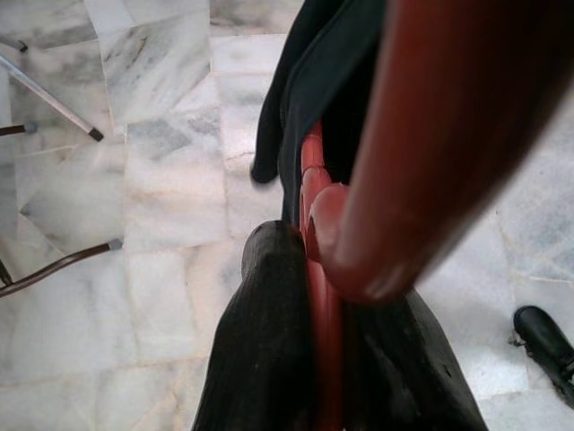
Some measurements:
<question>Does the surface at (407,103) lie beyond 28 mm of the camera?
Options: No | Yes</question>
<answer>Yes</answer>
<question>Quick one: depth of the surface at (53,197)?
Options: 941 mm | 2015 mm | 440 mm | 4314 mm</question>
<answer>941 mm</answer>
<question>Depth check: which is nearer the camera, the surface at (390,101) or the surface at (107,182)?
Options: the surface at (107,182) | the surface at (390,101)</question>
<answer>the surface at (390,101)</answer>
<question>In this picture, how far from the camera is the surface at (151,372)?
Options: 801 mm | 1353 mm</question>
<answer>801 mm</answer>
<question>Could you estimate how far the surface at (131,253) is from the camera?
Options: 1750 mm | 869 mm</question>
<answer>869 mm</answer>
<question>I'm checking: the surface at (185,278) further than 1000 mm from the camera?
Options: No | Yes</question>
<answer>No</answer>
